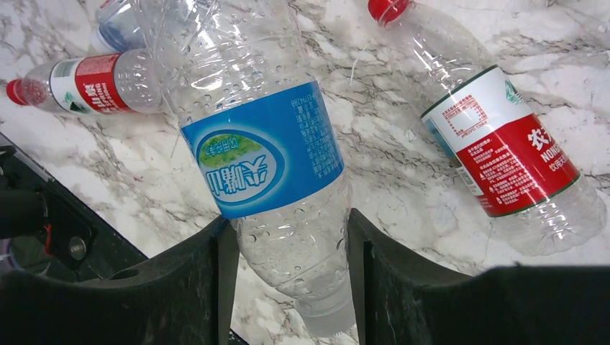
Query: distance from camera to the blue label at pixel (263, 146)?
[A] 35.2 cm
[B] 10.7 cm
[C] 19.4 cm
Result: [B]
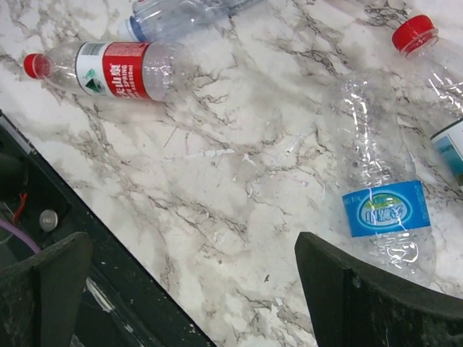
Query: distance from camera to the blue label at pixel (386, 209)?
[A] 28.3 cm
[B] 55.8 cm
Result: [A]
